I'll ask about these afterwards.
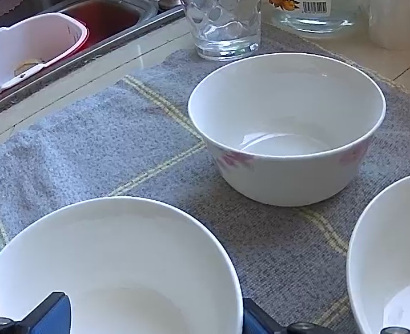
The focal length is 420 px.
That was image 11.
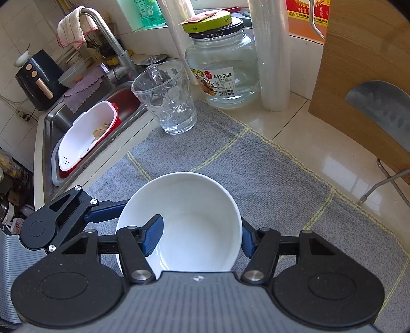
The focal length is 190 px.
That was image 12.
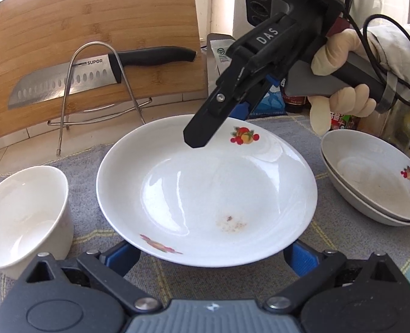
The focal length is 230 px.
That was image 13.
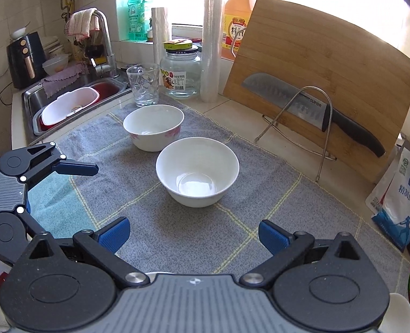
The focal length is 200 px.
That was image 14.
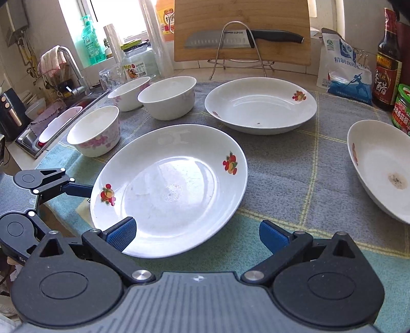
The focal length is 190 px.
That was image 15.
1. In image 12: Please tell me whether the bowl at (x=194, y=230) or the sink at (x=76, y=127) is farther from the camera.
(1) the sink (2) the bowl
(1)
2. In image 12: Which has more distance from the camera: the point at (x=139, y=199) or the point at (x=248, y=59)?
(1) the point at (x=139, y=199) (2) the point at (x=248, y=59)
(2)
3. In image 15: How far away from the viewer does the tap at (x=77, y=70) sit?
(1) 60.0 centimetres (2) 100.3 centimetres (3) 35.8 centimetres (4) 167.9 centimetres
(1)
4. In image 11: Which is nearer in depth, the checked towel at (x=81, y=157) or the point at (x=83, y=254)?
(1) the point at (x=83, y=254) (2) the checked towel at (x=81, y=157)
(1)
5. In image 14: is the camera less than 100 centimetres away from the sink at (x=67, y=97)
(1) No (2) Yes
(2)
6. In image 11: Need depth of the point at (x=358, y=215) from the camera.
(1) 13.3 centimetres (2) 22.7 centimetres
(2)
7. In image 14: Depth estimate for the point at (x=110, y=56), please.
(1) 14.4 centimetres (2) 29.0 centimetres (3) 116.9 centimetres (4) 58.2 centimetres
(4)
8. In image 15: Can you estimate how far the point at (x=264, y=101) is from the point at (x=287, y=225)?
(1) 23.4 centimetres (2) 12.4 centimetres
(1)
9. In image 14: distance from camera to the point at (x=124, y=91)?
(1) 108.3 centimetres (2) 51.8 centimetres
(2)
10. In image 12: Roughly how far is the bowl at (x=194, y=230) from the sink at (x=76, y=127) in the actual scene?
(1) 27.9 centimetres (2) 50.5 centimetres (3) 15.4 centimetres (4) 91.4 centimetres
(2)
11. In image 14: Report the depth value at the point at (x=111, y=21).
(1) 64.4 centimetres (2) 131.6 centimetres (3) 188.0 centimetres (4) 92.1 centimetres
(1)
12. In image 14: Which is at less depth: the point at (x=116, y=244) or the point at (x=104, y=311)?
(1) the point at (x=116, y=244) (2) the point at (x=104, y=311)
(2)
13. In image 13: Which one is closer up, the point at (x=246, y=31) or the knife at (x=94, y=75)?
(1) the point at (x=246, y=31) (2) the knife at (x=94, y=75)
(2)
